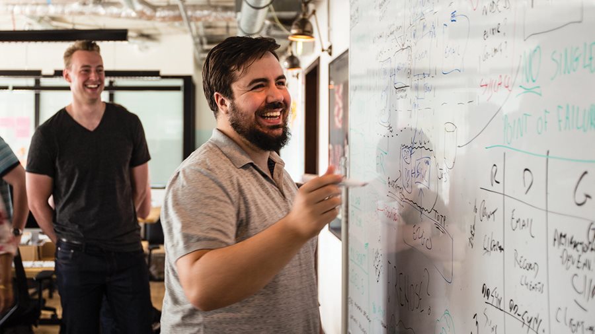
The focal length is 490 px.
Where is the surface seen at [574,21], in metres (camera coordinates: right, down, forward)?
(0.45, -0.24, 0.80)

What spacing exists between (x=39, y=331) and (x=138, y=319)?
2651mm

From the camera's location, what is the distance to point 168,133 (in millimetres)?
8281

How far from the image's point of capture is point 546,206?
87cm

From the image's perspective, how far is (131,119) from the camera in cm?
267

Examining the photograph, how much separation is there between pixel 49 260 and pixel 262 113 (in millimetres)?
4528

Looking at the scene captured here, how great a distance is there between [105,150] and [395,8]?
1652 millimetres

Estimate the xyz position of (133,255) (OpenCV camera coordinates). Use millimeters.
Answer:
(-852, 461, 2537)

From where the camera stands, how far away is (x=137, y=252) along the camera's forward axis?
8.43 ft

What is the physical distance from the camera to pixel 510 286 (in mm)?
984

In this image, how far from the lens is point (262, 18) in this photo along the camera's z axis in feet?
14.3

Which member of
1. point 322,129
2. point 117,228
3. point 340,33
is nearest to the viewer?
point 117,228

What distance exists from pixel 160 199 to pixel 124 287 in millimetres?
5709

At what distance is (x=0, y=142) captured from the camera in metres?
2.28

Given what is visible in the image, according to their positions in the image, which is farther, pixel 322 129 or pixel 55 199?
pixel 322 129

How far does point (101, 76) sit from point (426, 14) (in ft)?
6.06

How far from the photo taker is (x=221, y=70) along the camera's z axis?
1518 mm

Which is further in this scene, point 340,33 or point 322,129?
point 322,129

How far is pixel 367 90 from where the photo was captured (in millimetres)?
1891

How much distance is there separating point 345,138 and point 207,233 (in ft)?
7.57

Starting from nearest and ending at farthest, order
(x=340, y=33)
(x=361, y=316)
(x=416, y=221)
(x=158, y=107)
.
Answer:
1. (x=416, y=221)
2. (x=361, y=316)
3. (x=340, y=33)
4. (x=158, y=107)

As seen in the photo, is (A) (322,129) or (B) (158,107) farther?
(B) (158,107)

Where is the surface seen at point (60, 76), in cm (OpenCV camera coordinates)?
(-264, -101, 546)
